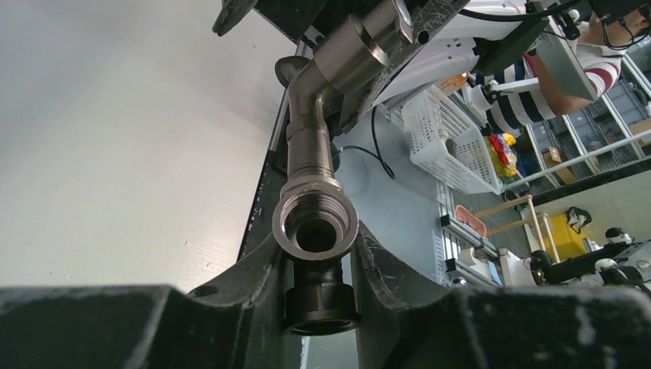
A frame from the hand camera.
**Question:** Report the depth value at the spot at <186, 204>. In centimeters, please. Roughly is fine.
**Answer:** I'd estimate 42 cm.

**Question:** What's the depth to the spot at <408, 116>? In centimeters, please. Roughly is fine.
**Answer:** About 93 cm.

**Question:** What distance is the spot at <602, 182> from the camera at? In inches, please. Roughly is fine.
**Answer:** Somewhere near 141 in.

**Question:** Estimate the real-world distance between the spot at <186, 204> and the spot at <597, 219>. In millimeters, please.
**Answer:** It's about 4522 mm.

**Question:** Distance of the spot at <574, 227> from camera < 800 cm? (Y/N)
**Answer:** Y

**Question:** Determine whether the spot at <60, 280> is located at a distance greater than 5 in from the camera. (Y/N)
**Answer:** Y

